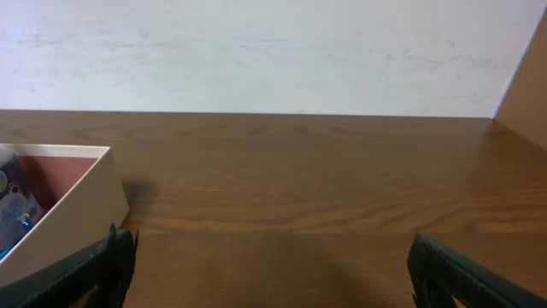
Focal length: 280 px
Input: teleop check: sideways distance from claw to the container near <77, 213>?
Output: 6.7 inches left
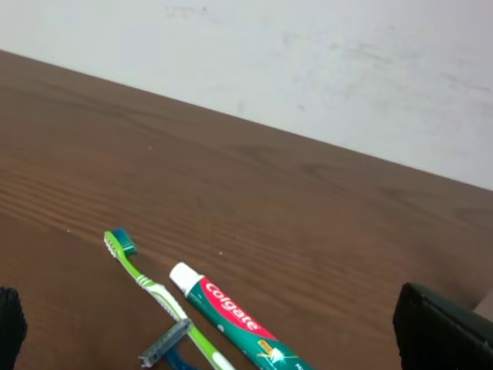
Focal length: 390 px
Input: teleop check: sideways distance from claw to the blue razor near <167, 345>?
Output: 0.8 inches left
